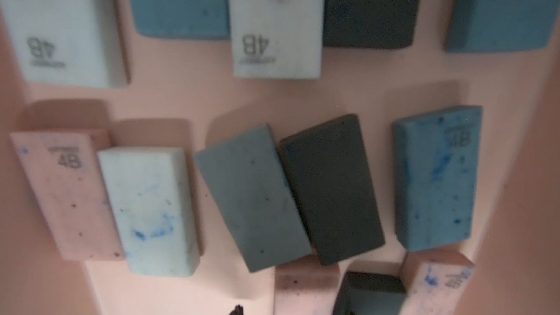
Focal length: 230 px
Suppose another picture is butted against this photo's right edge. Is the pink eraser at [57, 155] nearer that shared border than the opposite edge?
no
Numbering them 1 and 2 from the right in this photo, which gets number 1, the blue eraser at [436, 138] or the pink eraser at [57, 155]?
the blue eraser
